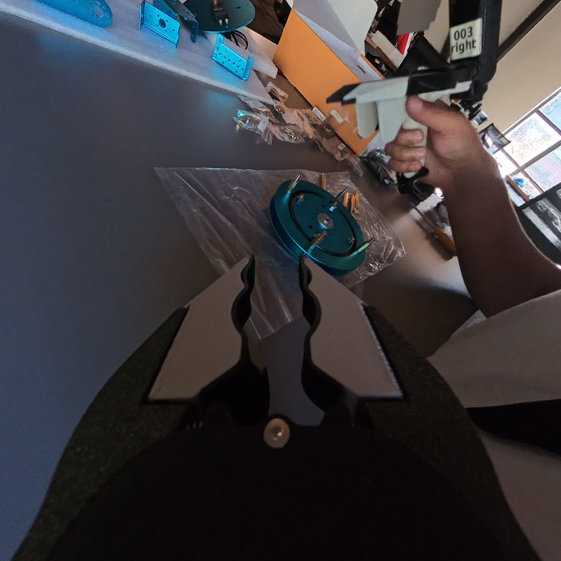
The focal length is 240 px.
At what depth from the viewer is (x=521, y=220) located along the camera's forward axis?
1.711 metres

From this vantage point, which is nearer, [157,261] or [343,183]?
[157,261]

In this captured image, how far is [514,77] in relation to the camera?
4282 mm

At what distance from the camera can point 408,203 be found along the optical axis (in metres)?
0.500

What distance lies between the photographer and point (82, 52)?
0.230 m

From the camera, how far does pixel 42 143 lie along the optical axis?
0.167 metres

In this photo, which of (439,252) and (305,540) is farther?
(439,252)

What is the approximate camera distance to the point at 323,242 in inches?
9.31

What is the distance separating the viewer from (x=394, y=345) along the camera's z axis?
0.253 ft

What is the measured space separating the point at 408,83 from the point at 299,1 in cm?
46.4

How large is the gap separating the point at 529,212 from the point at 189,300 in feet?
7.913

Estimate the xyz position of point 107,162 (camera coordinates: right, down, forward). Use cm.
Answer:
(-13.6, -9.3, 18.6)

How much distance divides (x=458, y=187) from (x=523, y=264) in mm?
150

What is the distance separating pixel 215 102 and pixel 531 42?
6.949m

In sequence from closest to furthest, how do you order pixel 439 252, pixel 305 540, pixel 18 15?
pixel 305 540, pixel 18 15, pixel 439 252

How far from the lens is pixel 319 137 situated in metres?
0.416

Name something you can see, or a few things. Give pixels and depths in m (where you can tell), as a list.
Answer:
- blue metal disc [317,229]
- clear plastic bag [230,218]
- orange box [318,72]: 0.458 m

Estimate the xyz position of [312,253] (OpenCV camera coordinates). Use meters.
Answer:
(0.030, -0.025, 0.219)
